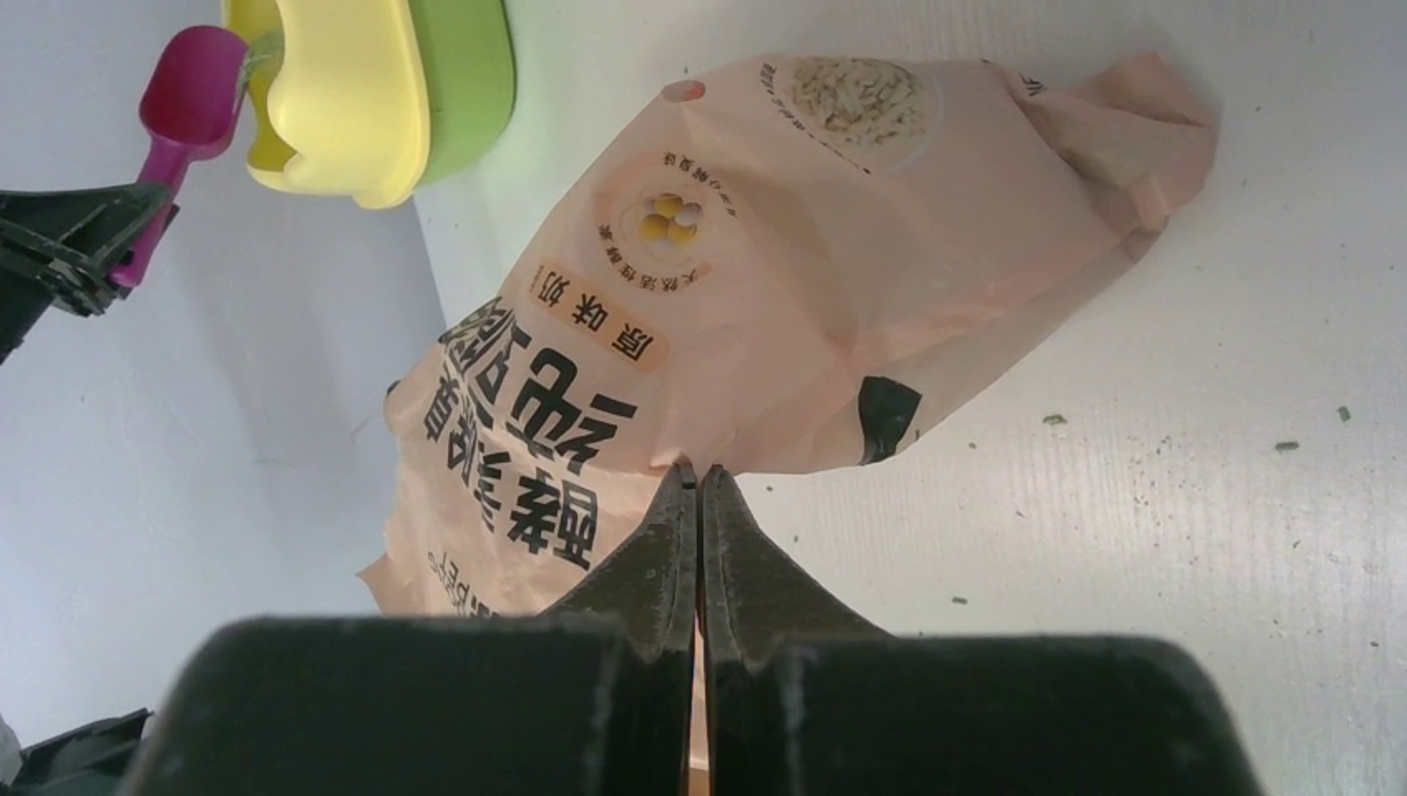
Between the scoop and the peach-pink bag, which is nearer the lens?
The peach-pink bag
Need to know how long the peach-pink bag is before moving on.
24.3 centimetres
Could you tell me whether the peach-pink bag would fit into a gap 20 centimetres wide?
Yes
